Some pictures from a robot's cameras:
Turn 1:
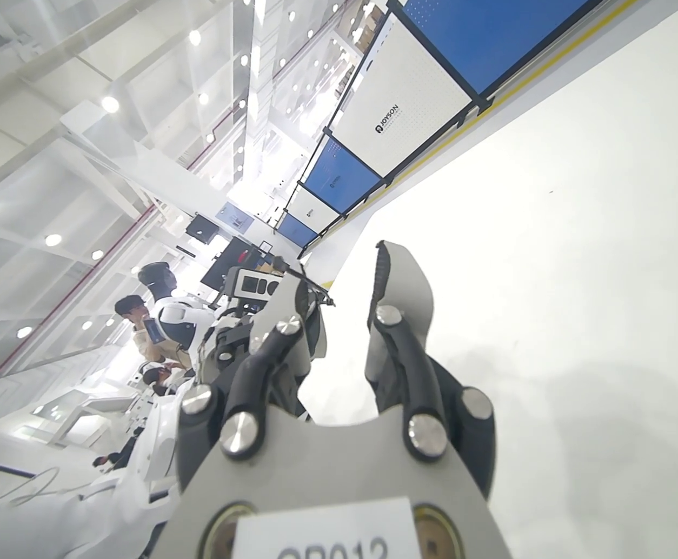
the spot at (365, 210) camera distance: 3.5 meters
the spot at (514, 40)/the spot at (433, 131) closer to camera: the spot at (514, 40)
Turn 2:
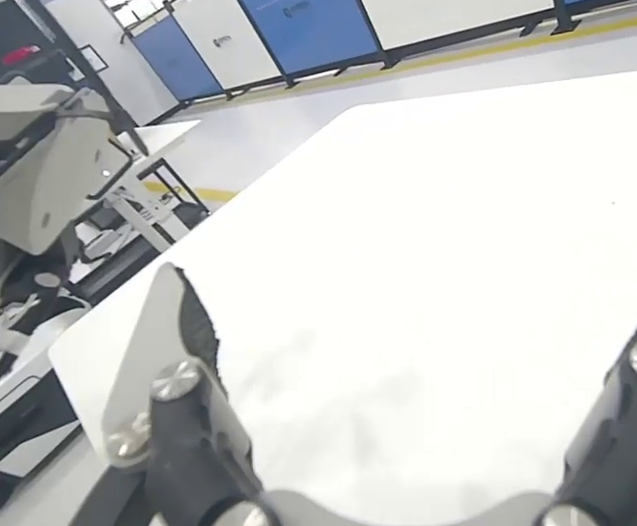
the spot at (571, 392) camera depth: 0.2 meters
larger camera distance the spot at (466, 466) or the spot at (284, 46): the spot at (284, 46)
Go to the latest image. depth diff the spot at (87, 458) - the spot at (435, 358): 1.4 meters
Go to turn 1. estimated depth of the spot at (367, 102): 2.4 meters
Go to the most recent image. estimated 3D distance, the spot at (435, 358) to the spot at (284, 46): 4.1 meters
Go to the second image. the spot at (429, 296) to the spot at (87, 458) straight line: 1.7 meters
